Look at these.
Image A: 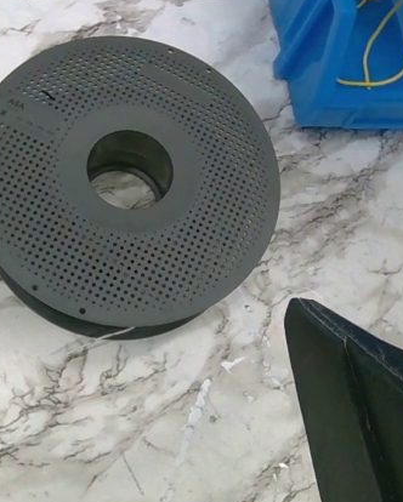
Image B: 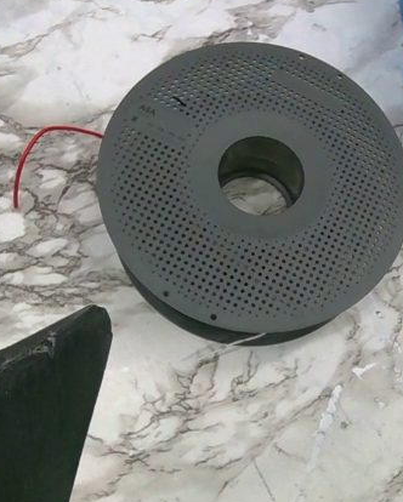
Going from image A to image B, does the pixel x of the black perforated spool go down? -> no
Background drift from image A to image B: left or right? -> right
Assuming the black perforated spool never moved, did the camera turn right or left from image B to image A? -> right
